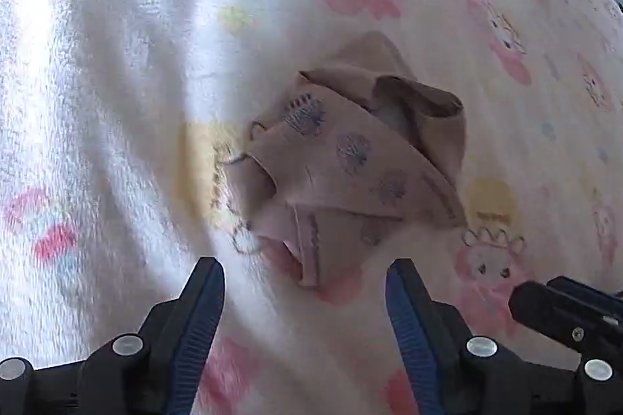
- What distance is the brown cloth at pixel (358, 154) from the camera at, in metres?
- It's about 0.174 metres away.
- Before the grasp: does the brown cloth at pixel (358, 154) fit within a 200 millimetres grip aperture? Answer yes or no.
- Yes.
